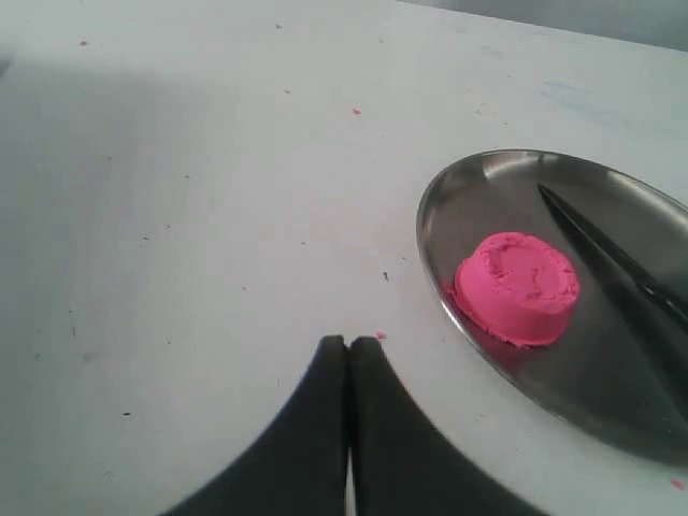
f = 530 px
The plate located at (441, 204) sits 279 mm from the gripper's fingertips.
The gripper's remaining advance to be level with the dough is 170 mm.
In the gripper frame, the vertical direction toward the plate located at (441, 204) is down.
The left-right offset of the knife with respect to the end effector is 193 mm right.
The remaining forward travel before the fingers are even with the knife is 254 mm.
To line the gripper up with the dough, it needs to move 98 mm right.
